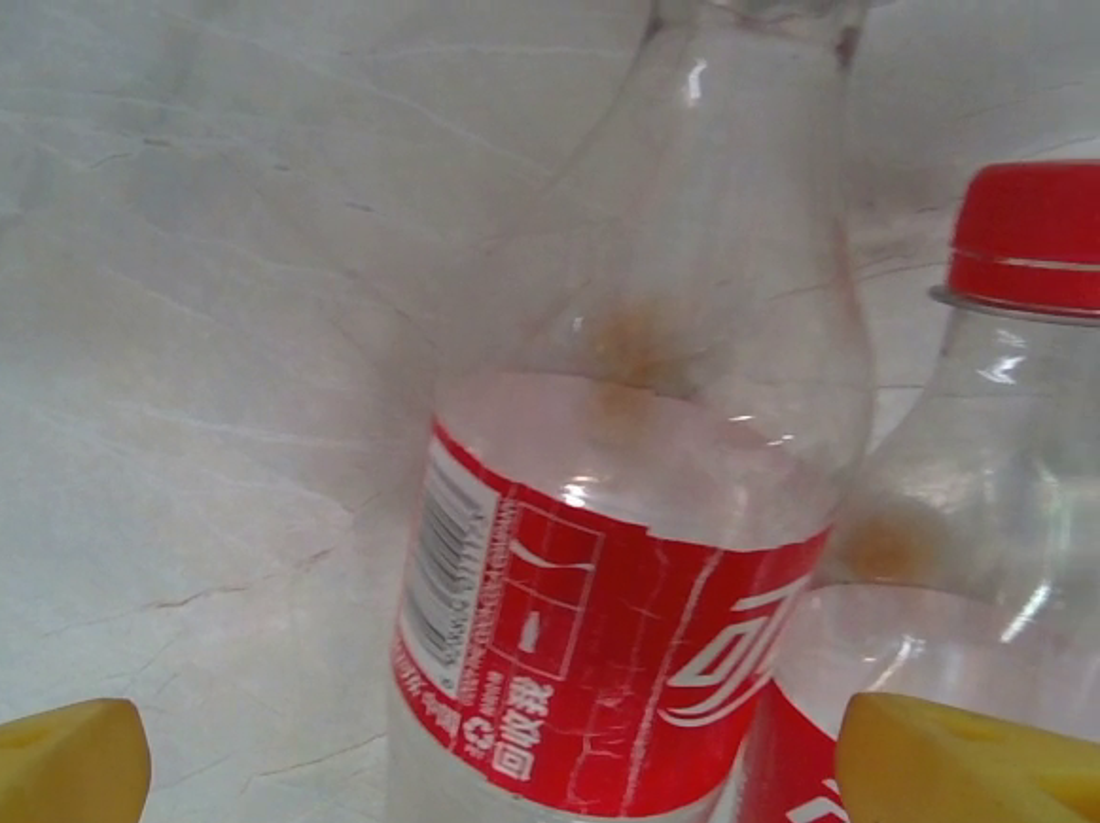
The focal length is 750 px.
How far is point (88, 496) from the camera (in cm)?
16.3
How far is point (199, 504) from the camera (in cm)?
16.2
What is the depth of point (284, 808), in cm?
19.2
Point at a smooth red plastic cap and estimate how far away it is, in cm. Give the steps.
Pixel: (1030, 237)
Edge pixels: (1022, 163), (1022, 311)
Size in the image = 311 - 163 = 148 px
Real size: about 1.8 cm
Distance from the camera = focal length * real size / size in the image = 750 * 1.8 / 148 = 9.1 cm
